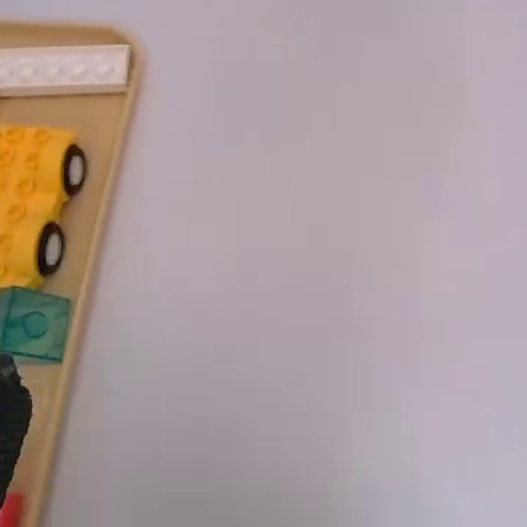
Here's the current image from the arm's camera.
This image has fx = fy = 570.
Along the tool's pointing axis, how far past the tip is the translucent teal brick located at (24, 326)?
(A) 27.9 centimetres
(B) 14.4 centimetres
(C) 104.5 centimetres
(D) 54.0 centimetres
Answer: B
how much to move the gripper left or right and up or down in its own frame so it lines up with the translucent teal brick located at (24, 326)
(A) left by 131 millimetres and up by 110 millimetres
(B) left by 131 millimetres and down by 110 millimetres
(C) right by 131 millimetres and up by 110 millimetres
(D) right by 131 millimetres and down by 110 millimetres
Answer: B
